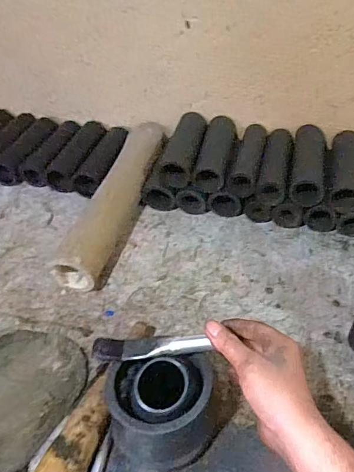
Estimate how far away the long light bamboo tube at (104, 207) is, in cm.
71.7
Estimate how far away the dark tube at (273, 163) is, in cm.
74.3
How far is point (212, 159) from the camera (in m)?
0.733
